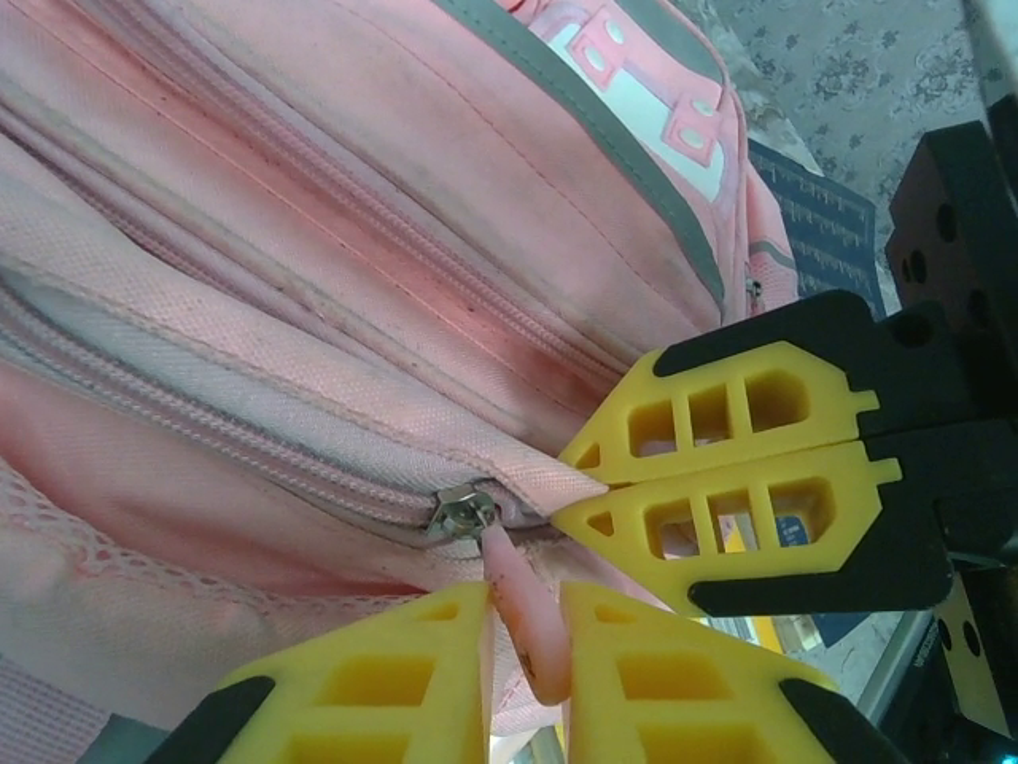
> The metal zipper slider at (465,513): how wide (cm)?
1.0
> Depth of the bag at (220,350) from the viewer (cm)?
9.4
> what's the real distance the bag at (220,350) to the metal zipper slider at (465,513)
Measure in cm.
4.8
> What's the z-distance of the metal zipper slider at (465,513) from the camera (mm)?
110
